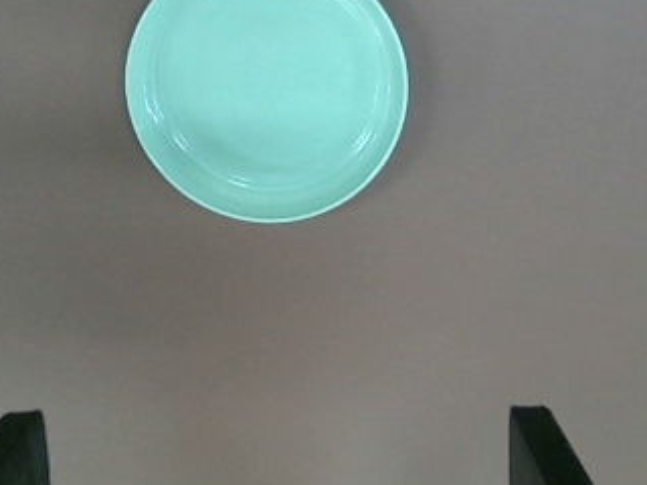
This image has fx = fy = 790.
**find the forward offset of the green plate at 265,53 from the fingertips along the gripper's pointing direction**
41.2cm

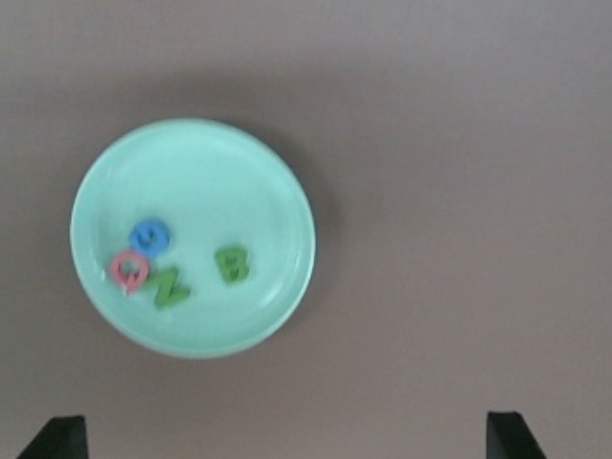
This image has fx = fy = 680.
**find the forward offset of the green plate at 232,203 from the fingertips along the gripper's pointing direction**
39.8cm

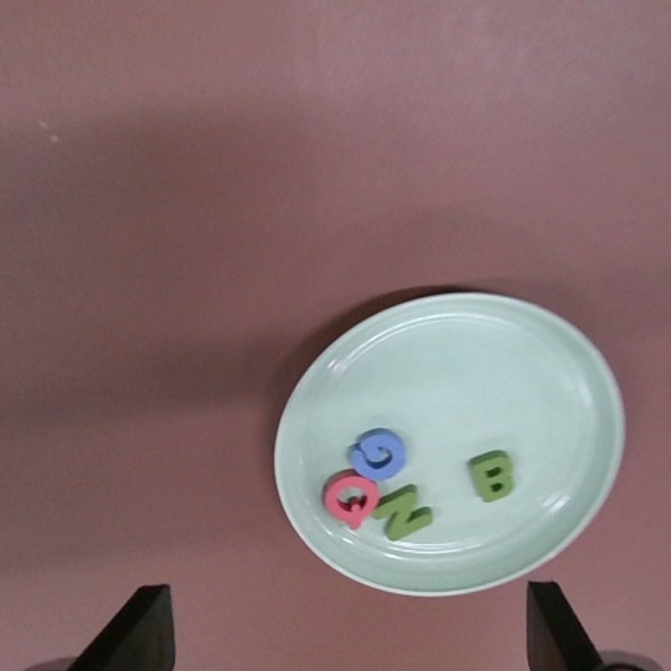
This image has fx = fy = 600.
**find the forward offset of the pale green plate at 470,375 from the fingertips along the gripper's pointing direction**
18.4cm

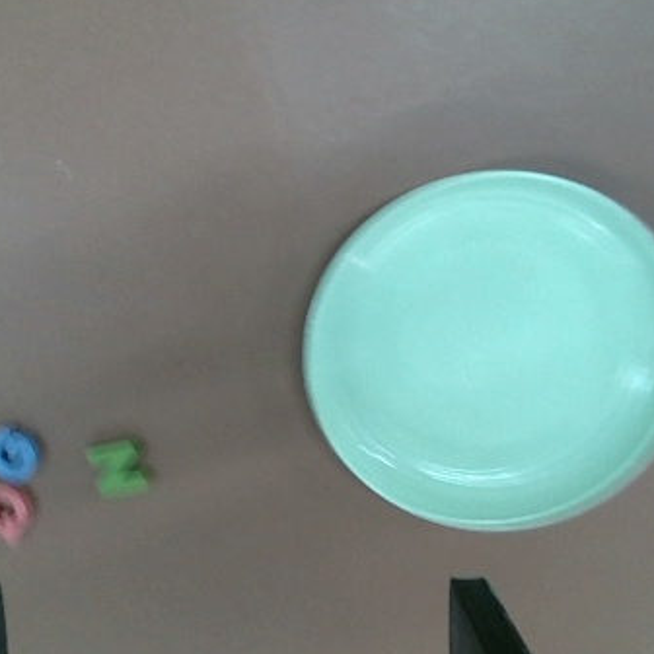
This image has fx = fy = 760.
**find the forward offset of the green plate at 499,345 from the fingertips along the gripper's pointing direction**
25.5cm

